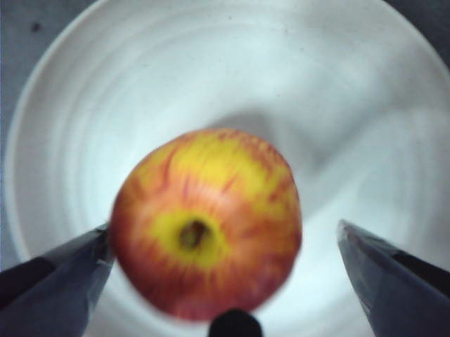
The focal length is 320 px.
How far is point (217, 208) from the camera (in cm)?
9.2
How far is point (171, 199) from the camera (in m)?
0.094
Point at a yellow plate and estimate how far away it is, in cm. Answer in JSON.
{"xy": [62, 112], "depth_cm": 14.1}
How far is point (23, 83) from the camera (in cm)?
15.9
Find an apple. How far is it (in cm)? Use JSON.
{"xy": [206, 264], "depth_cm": 9.7}
